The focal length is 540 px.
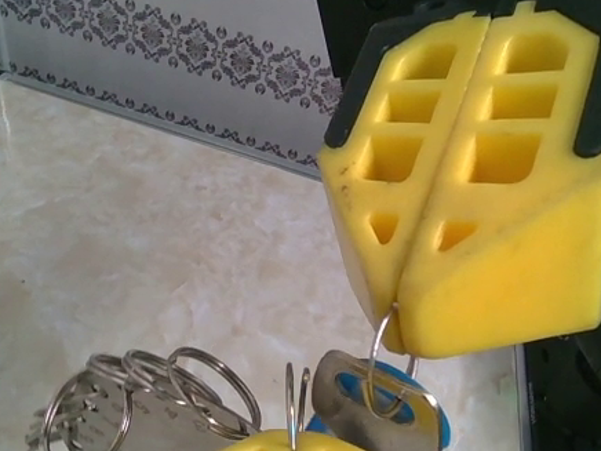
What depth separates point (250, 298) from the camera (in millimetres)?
497

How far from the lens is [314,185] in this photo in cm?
65.1

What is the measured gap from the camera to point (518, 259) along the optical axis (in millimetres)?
82

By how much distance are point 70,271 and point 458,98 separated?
1.477 ft

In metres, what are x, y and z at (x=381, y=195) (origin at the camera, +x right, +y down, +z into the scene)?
(0.014, -0.005, 0.093)

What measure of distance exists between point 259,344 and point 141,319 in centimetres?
10.3

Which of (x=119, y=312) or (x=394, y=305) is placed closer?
(x=394, y=305)

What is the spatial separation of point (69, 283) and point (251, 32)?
1.225ft

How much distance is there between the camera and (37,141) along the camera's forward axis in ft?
1.98

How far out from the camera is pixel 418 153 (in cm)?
9.4

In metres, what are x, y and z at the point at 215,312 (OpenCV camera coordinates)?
(-0.075, 0.077, 0.478)

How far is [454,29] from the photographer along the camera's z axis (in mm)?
109

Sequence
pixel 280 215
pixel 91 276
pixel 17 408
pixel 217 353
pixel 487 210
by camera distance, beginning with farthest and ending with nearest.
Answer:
pixel 280 215
pixel 91 276
pixel 217 353
pixel 17 408
pixel 487 210

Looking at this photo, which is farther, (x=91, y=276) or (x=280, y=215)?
(x=280, y=215)

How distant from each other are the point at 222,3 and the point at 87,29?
0.641ft

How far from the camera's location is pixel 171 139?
0.66 m

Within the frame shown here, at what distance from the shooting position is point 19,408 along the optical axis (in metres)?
0.38

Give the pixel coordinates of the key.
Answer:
(353, 410)

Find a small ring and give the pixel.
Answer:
(377, 342)
